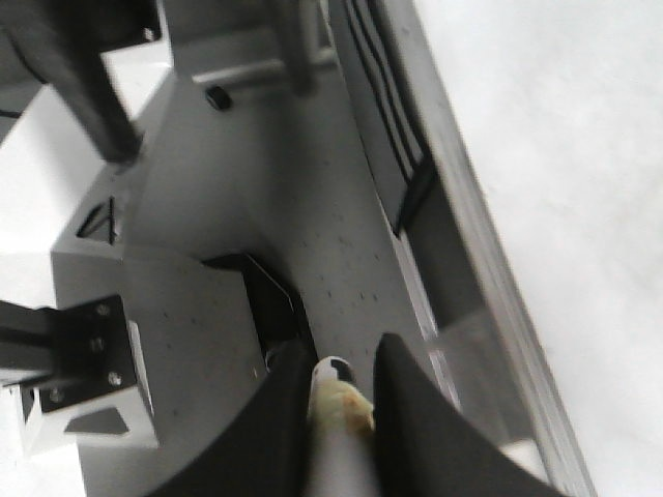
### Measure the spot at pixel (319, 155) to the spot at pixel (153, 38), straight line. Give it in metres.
0.82 metres.

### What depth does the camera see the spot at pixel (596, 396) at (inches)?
10 inches.

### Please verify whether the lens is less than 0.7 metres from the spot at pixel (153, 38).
Yep.

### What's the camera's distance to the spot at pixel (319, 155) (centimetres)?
125 centimetres.

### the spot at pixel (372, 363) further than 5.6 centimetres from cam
Yep.

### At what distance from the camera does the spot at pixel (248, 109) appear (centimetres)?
129 centimetres.

